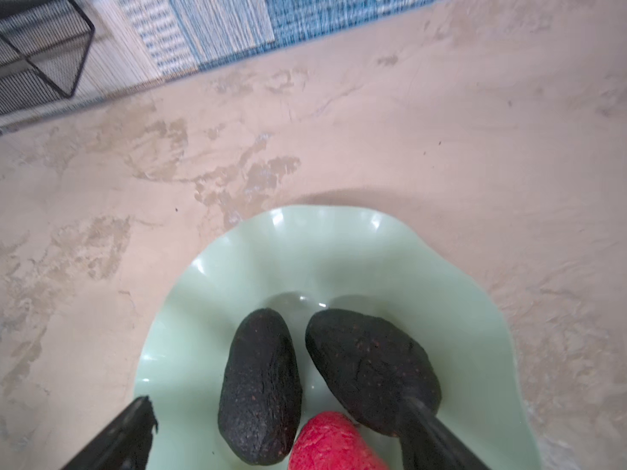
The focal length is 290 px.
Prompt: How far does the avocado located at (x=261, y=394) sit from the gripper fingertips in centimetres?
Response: 9.2

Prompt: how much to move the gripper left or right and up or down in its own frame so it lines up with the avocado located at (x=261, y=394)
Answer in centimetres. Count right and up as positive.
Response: (-0.7, -6.7)

